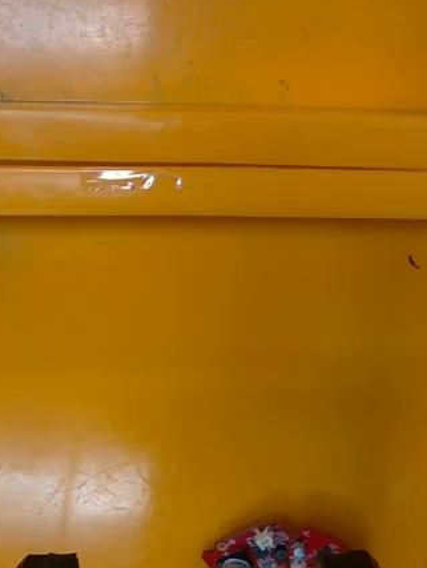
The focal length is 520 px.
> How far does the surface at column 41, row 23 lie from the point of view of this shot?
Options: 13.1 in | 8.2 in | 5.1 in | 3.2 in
8.2 in
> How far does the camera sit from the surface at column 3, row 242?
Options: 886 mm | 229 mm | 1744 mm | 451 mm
229 mm
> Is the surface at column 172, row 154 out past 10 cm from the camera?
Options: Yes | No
Yes
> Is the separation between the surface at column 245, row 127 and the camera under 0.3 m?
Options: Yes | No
Yes
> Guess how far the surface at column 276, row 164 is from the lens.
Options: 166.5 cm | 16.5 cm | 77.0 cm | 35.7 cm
16.5 cm
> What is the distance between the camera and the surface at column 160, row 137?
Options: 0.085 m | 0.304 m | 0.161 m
0.161 m
